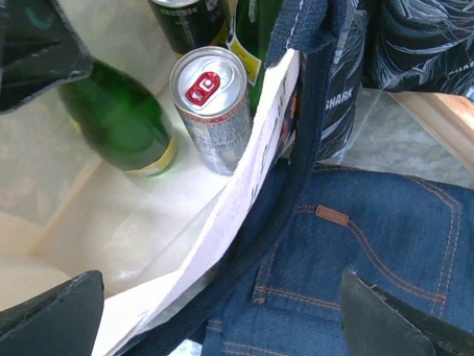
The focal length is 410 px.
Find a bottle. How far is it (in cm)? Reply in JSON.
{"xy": [119, 118], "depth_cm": 30.6}
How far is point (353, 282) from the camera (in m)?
0.133
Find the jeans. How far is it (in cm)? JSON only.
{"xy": [442, 246], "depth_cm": 34.1}
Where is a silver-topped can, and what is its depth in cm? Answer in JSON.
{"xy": [208, 79], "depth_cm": 27.2}
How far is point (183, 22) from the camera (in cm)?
29.3
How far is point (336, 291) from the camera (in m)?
0.345
